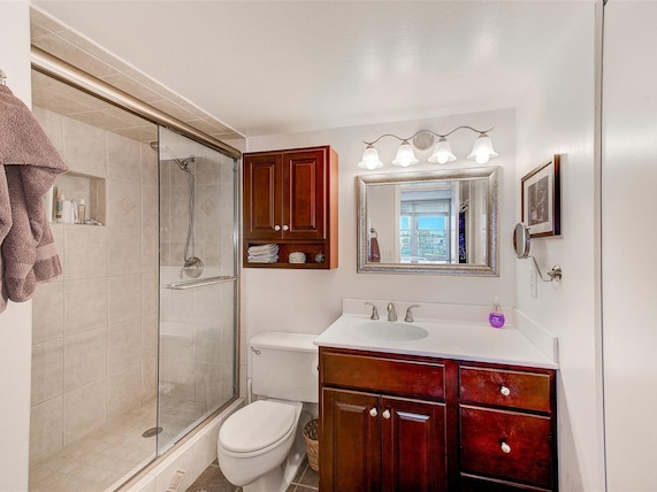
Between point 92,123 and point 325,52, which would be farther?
point 92,123

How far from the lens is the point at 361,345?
4.87 ft

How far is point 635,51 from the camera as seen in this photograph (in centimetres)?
77

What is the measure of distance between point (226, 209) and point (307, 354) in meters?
1.18

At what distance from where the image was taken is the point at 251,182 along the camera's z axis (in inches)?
81.4

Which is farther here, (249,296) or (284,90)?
(249,296)

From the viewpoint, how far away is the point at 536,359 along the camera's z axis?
1.26 metres

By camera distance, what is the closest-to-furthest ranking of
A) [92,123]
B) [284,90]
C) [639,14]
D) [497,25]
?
[639,14] < [497,25] < [284,90] < [92,123]

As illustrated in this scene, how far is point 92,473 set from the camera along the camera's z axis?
1.77 metres

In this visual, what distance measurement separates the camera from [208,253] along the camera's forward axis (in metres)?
2.10

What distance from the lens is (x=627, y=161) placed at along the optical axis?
2.63 feet

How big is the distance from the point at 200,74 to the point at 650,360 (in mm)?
2001

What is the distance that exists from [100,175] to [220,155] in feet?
2.68

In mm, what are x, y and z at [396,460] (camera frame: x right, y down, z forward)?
(328, 1023, 1417)

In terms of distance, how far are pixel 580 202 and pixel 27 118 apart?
5.63 feet

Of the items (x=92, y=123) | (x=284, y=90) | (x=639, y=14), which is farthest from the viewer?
(x=92, y=123)

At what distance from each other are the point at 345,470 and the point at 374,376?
51 centimetres

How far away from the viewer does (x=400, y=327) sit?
1.84m

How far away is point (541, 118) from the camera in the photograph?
4.48 feet

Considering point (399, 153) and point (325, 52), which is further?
point (399, 153)

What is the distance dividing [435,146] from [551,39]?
75 cm

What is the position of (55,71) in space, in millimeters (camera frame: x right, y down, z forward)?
(-964, -619, 1124)

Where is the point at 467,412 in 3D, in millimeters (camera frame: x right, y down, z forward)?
(634, 753, 1329)
